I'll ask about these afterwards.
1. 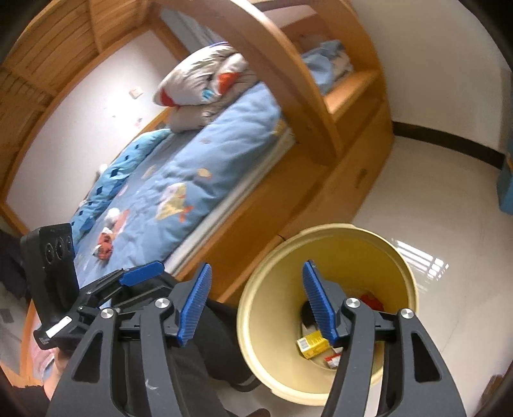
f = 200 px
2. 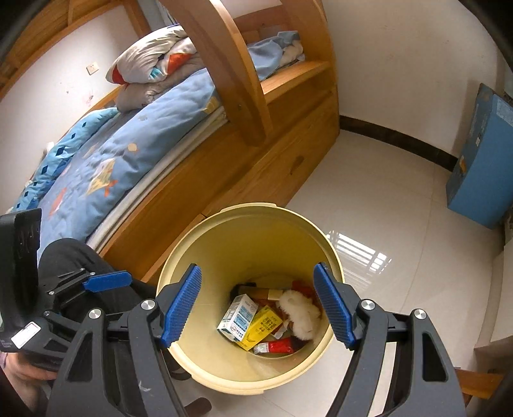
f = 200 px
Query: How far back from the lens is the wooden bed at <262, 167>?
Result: 48.2 centimetres
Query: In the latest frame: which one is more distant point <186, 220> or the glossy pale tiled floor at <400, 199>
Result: The glossy pale tiled floor at <400, 199>
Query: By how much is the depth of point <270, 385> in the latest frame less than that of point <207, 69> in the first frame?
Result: 40.6 centimetres
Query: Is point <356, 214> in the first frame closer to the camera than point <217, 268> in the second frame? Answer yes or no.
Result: No
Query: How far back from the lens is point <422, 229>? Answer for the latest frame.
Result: 45.9 centimetres
